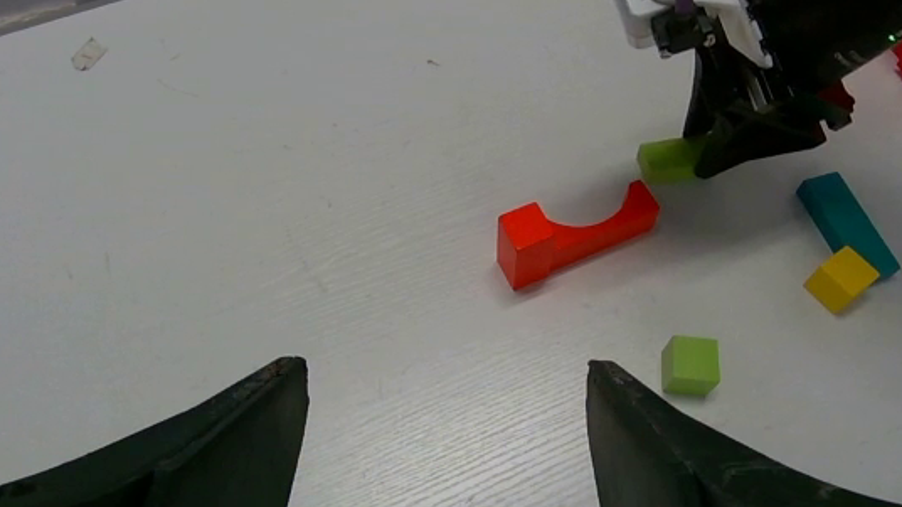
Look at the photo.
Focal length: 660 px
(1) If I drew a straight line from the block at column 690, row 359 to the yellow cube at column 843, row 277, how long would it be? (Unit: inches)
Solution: I'd say 4.4 inches.
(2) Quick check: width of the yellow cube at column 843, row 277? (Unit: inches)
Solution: Probably around 1.3 inches.
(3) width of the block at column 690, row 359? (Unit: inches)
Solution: About 1.2 inches across.
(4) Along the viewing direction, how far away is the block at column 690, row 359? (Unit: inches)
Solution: Approximately 14.2 inches.
